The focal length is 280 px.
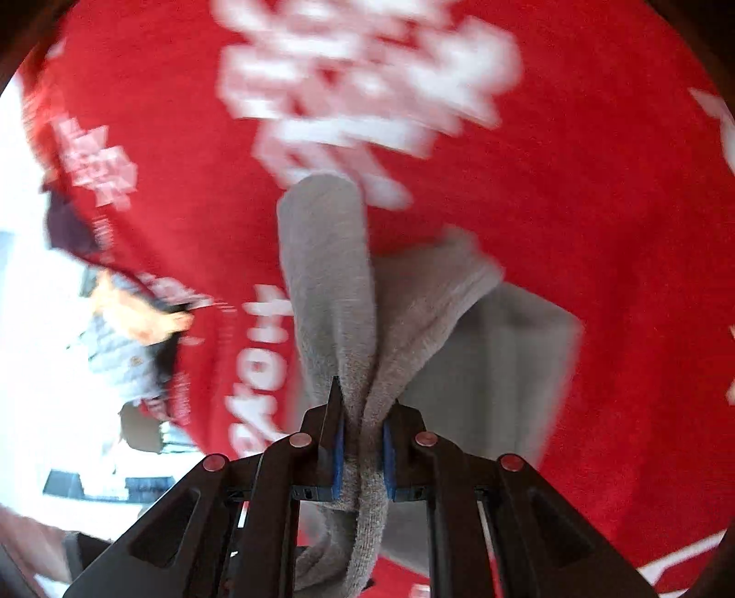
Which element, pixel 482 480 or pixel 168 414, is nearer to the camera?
pixel 482 480

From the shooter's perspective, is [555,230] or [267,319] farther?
[267,319]

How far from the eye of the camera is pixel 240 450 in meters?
0.43

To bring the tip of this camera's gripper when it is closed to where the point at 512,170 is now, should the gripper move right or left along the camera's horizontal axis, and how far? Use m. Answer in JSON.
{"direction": "right", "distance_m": 0.094}

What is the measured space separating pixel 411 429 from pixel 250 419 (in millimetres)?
416

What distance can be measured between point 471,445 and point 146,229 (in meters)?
0.63

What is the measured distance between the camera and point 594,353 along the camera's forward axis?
5.58 inches

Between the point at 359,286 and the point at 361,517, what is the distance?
98 mm

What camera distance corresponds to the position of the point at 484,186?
0.16 meters

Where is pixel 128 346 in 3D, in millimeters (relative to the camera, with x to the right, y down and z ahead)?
(-918, 130, 833)

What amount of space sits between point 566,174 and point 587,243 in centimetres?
5.4

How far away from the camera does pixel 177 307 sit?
0.91 metres

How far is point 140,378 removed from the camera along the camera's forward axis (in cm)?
86.9

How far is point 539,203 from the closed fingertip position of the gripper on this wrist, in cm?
16.3

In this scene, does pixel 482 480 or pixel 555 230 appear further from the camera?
pixel 555 230

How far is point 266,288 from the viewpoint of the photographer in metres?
0.44

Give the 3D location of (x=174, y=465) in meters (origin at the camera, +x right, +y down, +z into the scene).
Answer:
(-1.917, 1.562, 2.135)

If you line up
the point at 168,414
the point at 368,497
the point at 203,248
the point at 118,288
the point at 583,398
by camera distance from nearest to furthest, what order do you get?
the point at 368,497
the point at 583,398
the point at 203,248
the point at 118,288
the point at 168,414

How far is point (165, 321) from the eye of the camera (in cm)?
88.8

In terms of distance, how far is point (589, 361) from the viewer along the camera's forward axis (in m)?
0.14

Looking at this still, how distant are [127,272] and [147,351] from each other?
1.106 feet

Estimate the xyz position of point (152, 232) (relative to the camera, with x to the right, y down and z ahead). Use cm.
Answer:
(-41.7, -16.1, 43.8)

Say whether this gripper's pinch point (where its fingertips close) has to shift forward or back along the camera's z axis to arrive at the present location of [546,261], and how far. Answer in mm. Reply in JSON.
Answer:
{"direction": "forward", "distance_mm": 42}

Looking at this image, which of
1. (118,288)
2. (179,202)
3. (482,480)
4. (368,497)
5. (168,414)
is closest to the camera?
(482,480)

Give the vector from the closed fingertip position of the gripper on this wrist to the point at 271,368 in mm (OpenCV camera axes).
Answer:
(-135, 46, 275)

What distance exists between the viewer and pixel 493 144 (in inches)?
5.28

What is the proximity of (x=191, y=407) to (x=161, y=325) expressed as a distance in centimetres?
38.3
